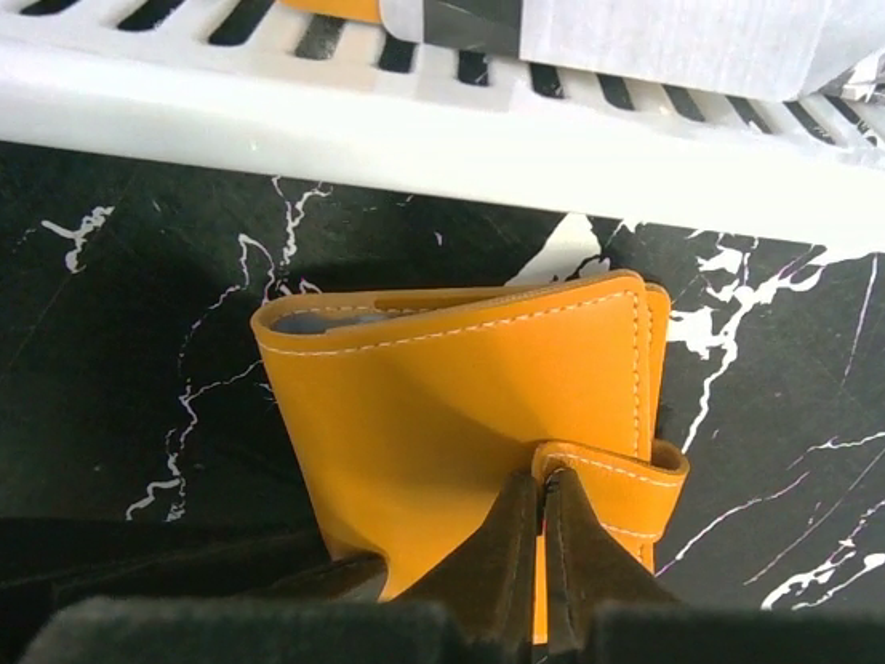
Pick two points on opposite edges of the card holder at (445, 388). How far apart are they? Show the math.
Actual size ≈ 7.3 cm
Opposite edges: (297, 451), (656, 410)
Size in the image = √((656 − 297)² + (451 − 410)²) = 361 px
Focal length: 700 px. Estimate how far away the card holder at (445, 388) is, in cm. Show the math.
Depth = focal length × actual size / size in the image = 700 × 7.3 / 361 = 14.2 cm
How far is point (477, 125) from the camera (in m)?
0.074
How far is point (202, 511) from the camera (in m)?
0.167
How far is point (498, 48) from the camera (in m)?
0.089
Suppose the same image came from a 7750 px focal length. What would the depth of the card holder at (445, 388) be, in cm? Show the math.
Depth = focal length × actual size / size in the image = 7750 × 7.3 / 361 = 156.7 cm
